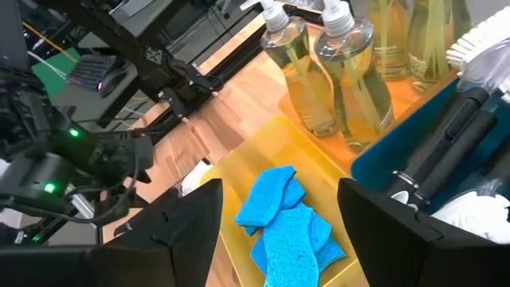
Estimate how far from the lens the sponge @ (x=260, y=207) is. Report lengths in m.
0.365 meters
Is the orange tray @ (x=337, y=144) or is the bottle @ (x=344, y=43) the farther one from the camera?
the orange tray
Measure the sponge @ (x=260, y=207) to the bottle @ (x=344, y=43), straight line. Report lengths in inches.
9.2 inches
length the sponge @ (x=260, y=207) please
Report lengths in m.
0.105 meters
